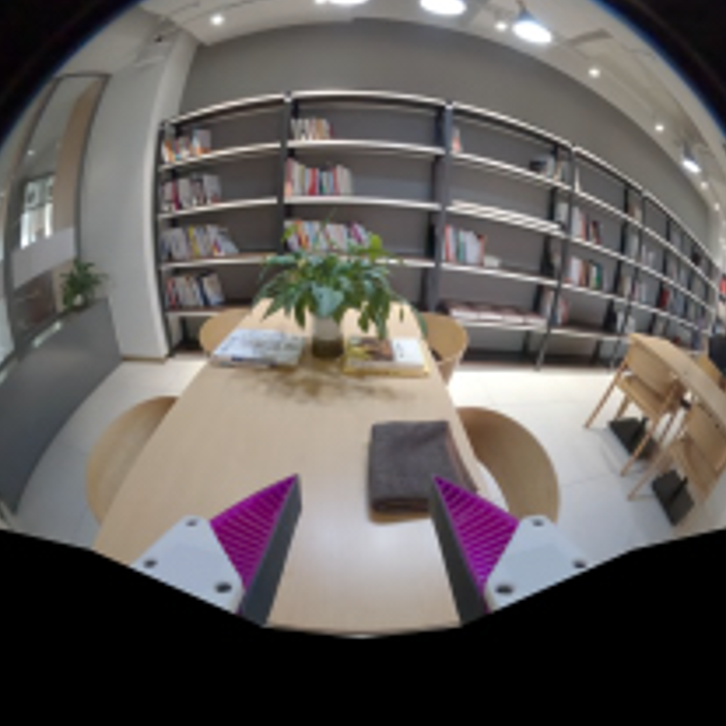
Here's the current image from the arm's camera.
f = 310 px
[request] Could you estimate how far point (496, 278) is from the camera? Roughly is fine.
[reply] Approximately 8 feet.
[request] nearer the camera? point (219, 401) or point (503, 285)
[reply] Point (219, 401).
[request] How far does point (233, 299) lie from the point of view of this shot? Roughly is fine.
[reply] Approximately 8 feet.
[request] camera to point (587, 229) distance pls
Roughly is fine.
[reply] Approximately 6 feet.
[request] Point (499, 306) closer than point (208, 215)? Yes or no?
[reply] No.
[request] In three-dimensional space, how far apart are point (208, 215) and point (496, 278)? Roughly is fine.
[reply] Approximately 8 feet.
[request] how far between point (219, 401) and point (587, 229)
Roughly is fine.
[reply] Approximately 9 feet.
